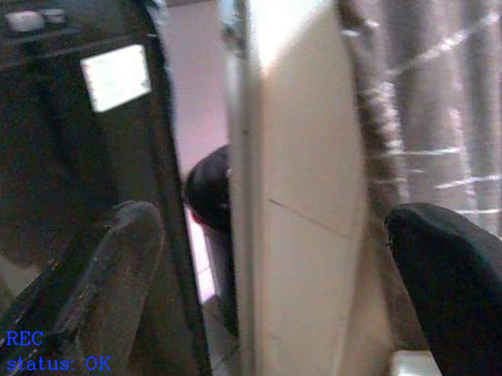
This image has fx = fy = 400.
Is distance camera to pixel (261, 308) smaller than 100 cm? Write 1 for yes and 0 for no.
1
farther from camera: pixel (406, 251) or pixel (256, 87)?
Pixel (256, 87).
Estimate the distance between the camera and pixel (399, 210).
9.9 cm.
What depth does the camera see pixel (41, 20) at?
30.8 cm.
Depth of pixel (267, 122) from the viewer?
49.1 cm.
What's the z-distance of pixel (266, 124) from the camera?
49.6 cm.
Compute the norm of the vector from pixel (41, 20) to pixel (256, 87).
24.1 cm.
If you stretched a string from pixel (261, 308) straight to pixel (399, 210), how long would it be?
66.0 cm.
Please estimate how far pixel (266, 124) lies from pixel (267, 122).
0.6 cm.
